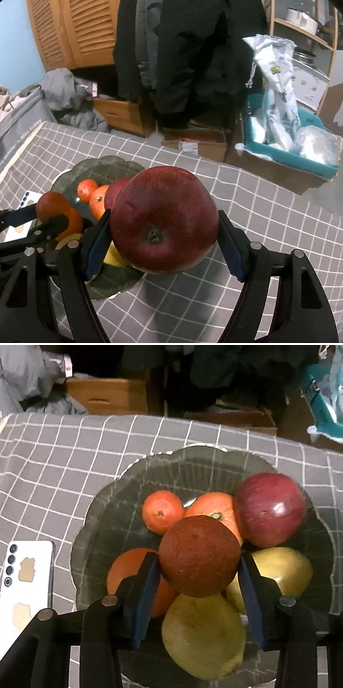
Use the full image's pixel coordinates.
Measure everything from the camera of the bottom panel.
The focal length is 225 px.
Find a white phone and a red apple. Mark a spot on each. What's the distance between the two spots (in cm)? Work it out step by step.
White phone: at (25, 589), depth ≈ 17.9 cm
Red apple: at (269, 509), depth ≈ 16.8 cm
Difference across the image ≈ 26.3 cm
Depth difference = 17.9 − 16.8 = 1.1 cm
Distance = √(difference across the image² + depth difference²) = √(26.3² + 1.1²) = 26.3 cm
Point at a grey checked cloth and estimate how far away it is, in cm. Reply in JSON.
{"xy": [60, 458], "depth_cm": 27.4}
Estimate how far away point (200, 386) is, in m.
0.44
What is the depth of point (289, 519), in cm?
17.0
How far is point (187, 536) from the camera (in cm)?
10.5
